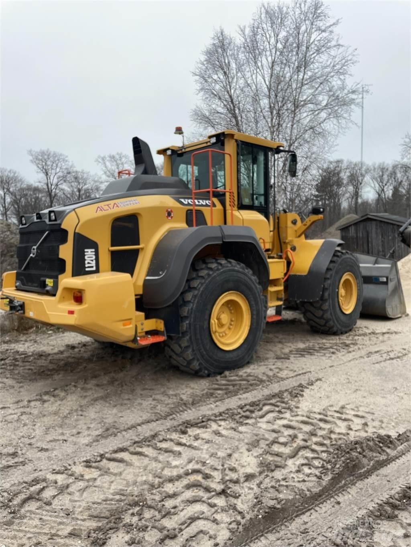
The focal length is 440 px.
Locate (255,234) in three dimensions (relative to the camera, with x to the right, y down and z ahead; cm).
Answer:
(61, -48, 544)

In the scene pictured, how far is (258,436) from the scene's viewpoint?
3.36m

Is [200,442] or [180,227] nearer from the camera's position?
[200,442]

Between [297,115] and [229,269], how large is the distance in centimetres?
1544

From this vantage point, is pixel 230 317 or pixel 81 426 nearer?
pixel 81 426

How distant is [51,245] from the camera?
4312 mm

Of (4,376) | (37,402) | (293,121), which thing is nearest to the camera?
(37,402)

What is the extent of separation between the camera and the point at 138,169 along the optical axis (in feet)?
18.2

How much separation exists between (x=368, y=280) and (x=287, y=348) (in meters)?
2.86

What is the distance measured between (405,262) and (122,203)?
1090 centimetres

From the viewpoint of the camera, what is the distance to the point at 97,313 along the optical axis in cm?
383

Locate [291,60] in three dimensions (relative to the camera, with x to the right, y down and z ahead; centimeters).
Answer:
(354, -873, 1814)

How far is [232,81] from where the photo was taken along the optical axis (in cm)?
1838

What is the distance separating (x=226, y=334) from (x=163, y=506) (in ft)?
8.34

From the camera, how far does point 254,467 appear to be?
2936mm

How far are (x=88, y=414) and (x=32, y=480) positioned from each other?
1028 millimetres

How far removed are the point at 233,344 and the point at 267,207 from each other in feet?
7.27

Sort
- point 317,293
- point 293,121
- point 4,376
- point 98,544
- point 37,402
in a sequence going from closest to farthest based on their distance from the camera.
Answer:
point 98,544, point 37,402, point 4,376, point 317,293, point 293,121

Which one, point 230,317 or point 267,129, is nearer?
point 230,317

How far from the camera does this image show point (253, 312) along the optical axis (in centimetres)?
508

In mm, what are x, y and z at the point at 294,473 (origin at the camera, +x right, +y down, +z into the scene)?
(579, 1302, 2873)

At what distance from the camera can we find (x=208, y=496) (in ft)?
8.67
